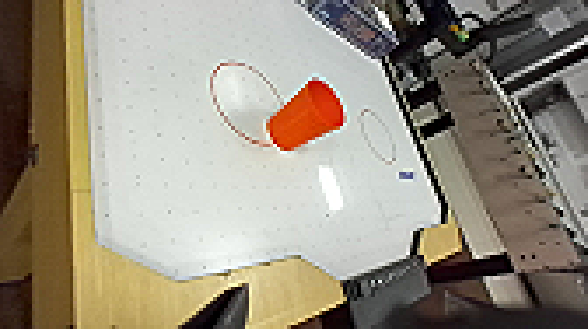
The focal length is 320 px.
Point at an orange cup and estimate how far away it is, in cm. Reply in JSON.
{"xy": [309, 117], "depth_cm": 38.8}
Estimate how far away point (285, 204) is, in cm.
40.6
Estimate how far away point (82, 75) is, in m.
0.271
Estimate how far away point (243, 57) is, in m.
0.468
